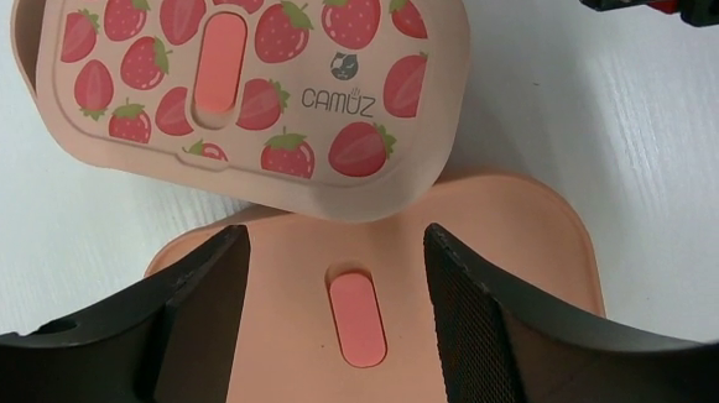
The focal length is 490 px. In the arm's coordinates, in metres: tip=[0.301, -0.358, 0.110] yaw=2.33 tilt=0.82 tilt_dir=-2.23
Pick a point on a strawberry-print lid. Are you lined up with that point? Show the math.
Strawberry-print lid: at (338, 89)
Spot straight below the gripper: (345, 220)
Error right in the picture ≈ -0.003 m
Error up in the picture ≈ 0.048 m
Picture right, in the arm's axes = (cos(yaw), sin(yaw)) = (cos(2.33), sin(2.33)) = (-0.688, 0.725)
Picture up, in the arm's axes = (-sin(yaw), cos(yaw)) = (-0.725, -0.688)
Move = error right × picture right + error up × picture up = -0.003 × (-0.688, 0.725) + 0.048 × (-0.725, -0.688) = (-0.033, -0.035) m
New position = tip + move = (0.301, -0.358) + (-0.033, -0.035) = (0.268, -0.393) m
Length of the move = √((-0.033)² + (-0.035)²) = 0.048 m
Lined up (within 0.02 m)? 0.048 ≥ 0.02, so no
